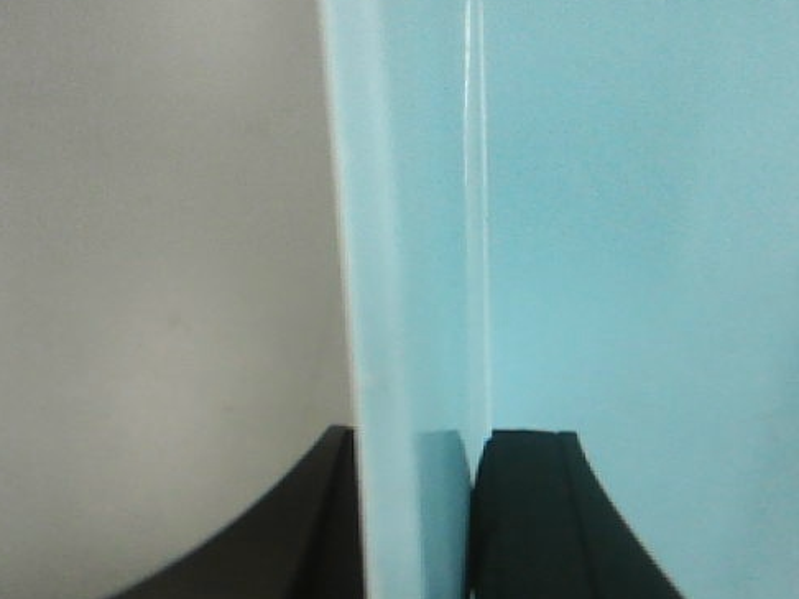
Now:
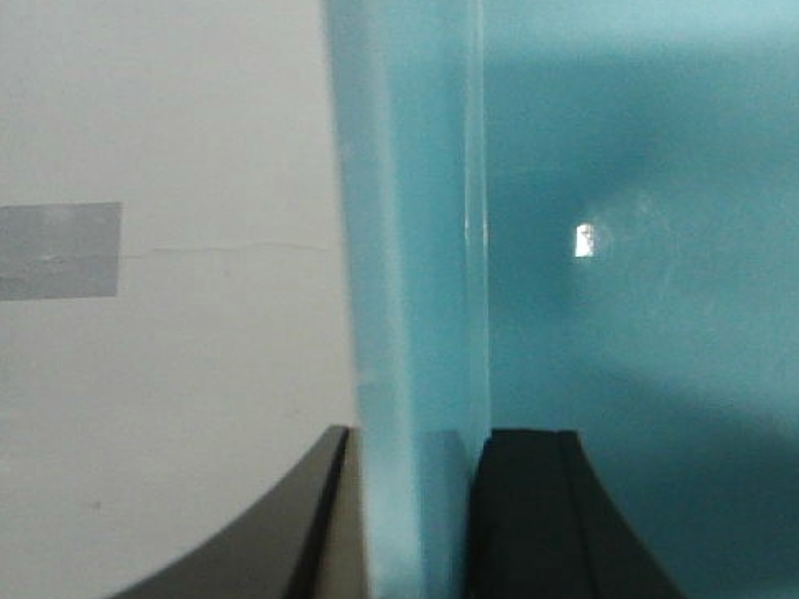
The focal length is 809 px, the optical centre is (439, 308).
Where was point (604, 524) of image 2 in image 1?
[602, 524]
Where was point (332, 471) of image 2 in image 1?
on the gripper
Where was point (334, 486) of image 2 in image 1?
on the gripper
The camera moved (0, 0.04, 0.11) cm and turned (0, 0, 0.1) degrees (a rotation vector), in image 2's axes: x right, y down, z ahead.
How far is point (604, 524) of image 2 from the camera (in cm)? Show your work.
In image 1: (602, 524)
Lens distortion: small
With the camera's turn undone = (602, 524) rotated by (0, 0, -0.1) degrees = (602, 524)
Shift in x = 602 − 604 = -2 px, too small to triangulate
Estimated depth ≈ 9.0 cm
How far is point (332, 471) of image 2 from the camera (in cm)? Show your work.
In image 1: it moves with the camera, so can't triangulate
Estimated depth ≈ 9.8 cm
